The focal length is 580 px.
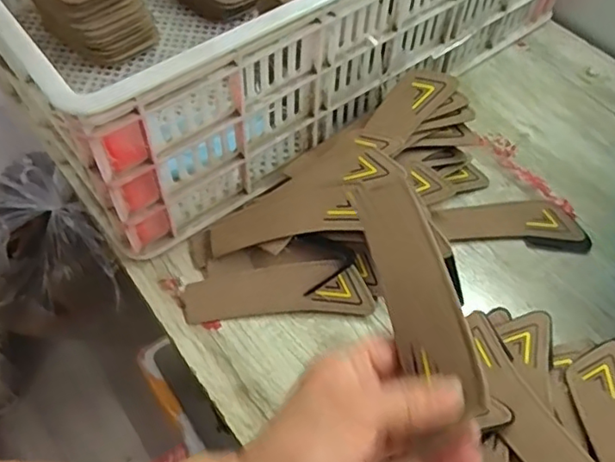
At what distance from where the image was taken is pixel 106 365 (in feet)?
3.564

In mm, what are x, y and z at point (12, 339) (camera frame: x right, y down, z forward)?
(-486, 178, 955)

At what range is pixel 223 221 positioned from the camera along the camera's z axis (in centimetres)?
52.3

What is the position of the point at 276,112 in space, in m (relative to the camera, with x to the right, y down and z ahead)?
(-0.027, -0.104, 0.507)

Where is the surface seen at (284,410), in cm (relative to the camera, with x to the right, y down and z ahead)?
(-1.1, 9.0, 28.9)

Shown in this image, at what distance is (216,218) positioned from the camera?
0.530 meters

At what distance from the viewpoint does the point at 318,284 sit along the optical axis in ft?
1.587

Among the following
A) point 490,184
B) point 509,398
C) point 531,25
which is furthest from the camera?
point 531,25

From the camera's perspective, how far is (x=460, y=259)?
0.521 m

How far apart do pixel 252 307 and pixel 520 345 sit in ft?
0.710

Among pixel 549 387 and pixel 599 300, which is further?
pixel 599 300

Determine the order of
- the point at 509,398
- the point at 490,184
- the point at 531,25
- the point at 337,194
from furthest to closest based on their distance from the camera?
the point at 531,25 > the point at 490,184 > the point at 337,194 > the point at 509,398

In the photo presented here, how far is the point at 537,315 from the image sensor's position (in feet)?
1.549

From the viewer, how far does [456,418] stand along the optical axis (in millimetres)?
291

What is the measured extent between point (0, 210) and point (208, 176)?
593mm

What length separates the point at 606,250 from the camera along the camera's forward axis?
54.0 centimetres

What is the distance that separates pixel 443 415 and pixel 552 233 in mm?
305

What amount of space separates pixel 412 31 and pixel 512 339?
302 mm

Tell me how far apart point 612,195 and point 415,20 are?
0.851ft

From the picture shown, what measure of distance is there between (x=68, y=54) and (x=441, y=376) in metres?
0.586

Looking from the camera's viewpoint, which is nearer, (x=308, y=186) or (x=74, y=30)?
(x=308, y=186)

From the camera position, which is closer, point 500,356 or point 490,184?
point 500,356

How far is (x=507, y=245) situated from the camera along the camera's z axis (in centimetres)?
53.3
